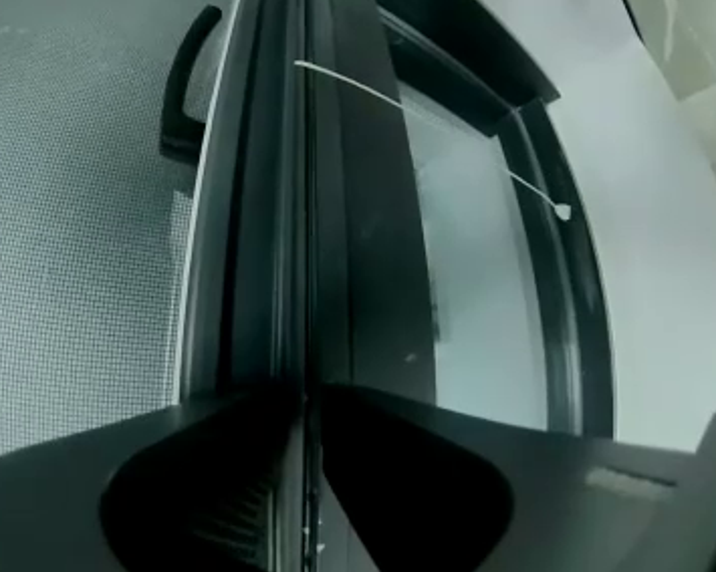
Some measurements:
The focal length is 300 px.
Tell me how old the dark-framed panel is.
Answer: I can't tell the age of the dark-framed panel from the photo.
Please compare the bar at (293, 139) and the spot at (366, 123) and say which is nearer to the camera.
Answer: the bar at (293, 139)
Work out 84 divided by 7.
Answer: 84 divided by 7 is 12.
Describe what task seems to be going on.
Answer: The gripper seems to be working at the edge of a dark-framed panel, perhaps to open or close it.
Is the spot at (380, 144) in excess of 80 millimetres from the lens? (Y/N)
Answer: Y
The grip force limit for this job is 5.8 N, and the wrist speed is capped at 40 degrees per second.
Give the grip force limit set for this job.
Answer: The grip force limit is 5.8 N.
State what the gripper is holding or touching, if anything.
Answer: The dark gripper jaws appear to be closed on or right around a narrow vertical strip or edge, though the exact contact is hard to see.
